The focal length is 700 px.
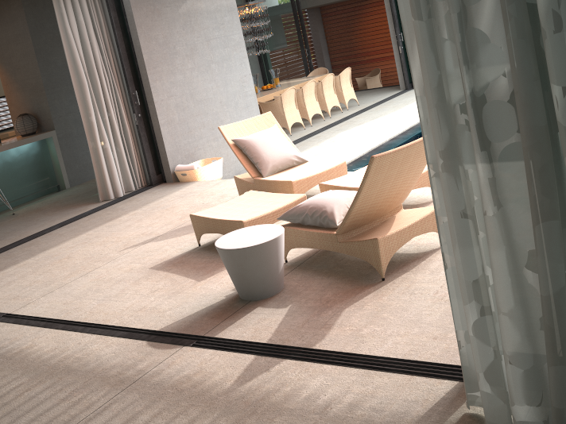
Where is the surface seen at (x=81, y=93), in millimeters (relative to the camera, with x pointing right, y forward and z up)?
(-2520, 8620, 1481)

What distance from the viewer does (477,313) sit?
2691 mm

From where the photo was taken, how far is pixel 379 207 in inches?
189

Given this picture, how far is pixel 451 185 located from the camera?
2.56 m

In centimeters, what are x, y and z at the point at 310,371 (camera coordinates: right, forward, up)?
(13, 358, -78)

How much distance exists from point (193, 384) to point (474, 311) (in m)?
1.63

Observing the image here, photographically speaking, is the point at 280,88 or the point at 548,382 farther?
the point at 280,88

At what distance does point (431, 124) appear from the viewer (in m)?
2.53

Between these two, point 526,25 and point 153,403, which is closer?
point 526,25

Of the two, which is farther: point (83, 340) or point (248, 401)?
point (83, 340)

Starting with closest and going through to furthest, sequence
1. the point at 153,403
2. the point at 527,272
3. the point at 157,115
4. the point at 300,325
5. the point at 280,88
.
the point at 527,272 < the point at 153,403 < the point at 300,325 < the point at 157,115 < the point at 280,88

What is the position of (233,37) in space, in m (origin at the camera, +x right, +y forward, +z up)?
(-0.75, 10.38, 2.63)

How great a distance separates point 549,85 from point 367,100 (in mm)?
13241

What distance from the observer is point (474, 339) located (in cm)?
273

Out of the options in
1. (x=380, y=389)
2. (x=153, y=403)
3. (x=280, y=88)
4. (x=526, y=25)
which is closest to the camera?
(x=526, y=25)

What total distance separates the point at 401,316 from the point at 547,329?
4.95 feet

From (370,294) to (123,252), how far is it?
2.89m

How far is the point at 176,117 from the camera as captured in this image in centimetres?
938

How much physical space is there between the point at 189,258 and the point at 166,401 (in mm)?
2370

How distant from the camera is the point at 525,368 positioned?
2602 millimetres

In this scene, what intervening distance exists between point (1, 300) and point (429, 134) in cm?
440

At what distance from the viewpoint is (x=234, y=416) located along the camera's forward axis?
332 cm

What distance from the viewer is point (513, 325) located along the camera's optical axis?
2.57m
